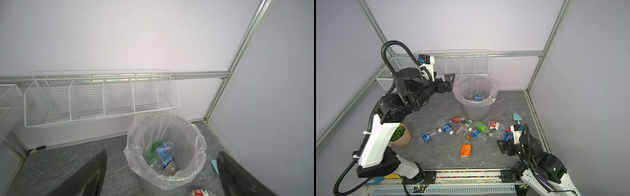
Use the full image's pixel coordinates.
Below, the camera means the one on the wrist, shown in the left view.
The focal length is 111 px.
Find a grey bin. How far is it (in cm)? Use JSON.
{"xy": [153, 179], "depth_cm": 31.4}
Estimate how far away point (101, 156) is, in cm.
8.8
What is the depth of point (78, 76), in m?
0.471
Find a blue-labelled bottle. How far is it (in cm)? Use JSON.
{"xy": [164, 155], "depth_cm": 52.9}
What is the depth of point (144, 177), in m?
0.336
